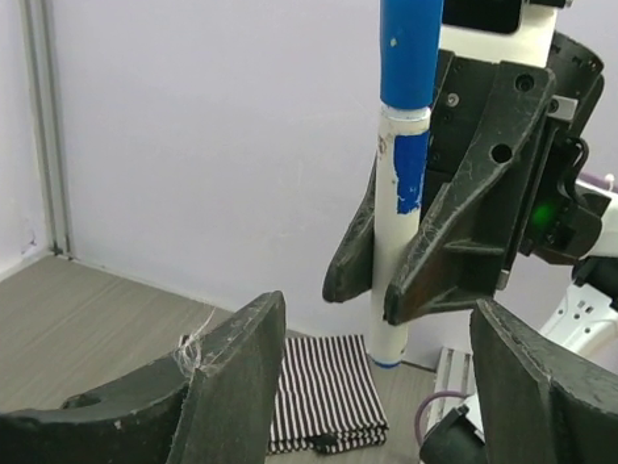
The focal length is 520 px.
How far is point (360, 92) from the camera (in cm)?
71.8
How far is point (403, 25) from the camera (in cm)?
12.5
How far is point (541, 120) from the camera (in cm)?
20.8
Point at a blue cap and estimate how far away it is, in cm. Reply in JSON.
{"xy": [410, 0], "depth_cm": 12.1}
